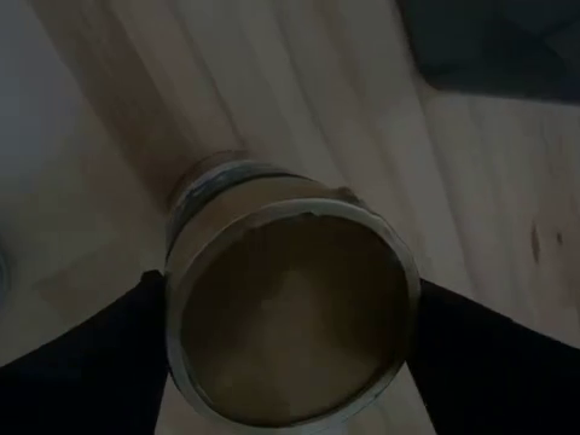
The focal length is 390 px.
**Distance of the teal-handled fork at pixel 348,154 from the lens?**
I can't spot any teal-handled fork.

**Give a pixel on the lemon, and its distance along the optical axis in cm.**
I can't see the lemon here.

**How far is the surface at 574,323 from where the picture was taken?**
That's 29.8 cm.

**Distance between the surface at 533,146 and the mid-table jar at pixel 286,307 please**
21.6 cm

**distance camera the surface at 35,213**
15.9 cm from the camera.

